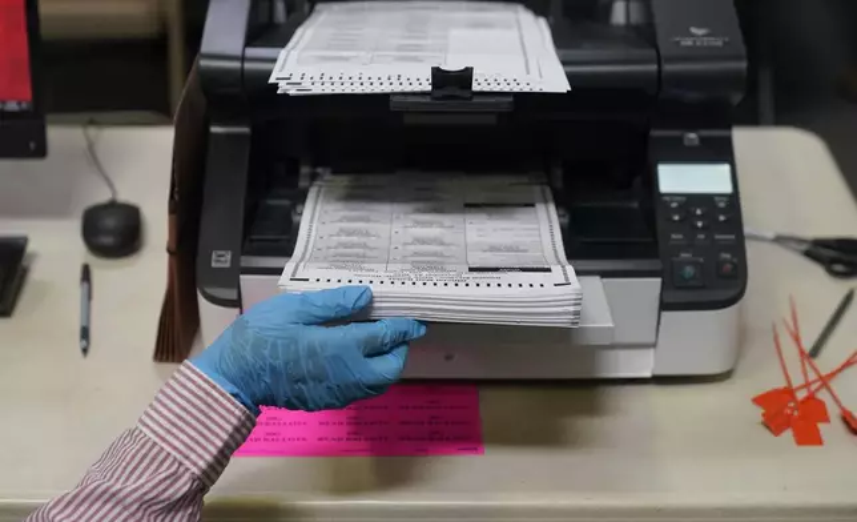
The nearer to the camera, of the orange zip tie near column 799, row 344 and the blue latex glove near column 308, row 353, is the blue latex glove.
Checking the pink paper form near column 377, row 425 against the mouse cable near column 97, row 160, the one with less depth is the pink paper form.
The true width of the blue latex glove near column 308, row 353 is 0.08 m.
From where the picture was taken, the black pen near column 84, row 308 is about 1.31 m away.
